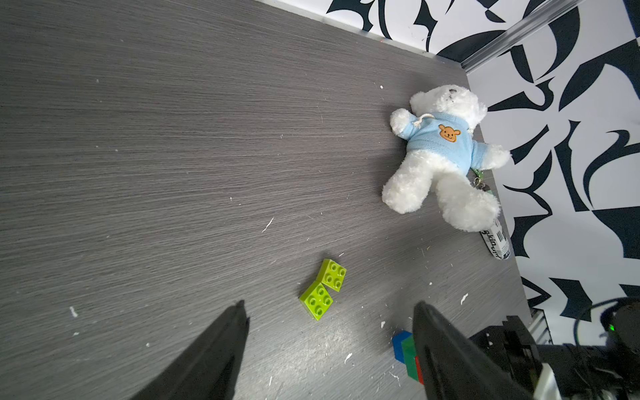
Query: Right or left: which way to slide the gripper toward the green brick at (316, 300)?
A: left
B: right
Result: A
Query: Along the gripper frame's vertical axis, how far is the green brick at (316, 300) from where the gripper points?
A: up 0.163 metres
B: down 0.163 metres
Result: B
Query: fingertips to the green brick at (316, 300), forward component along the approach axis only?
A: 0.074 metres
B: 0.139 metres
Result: B
